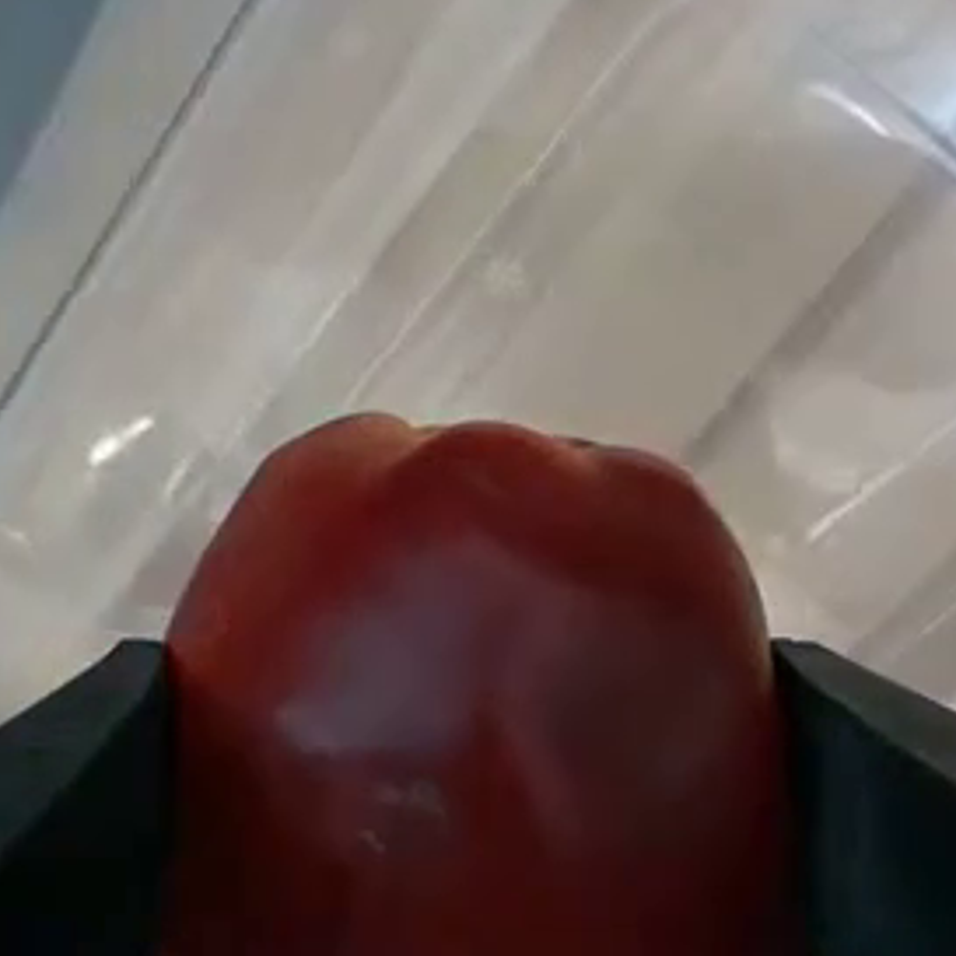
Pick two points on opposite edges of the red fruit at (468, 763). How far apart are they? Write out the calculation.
Real span ≈ 5.1 cm
Edges: (180, 763), (782, 763)
Apparent span = 782 - 180 = 602 px
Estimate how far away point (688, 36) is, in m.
0.185
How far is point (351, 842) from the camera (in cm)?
8.9
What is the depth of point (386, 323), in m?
0.213
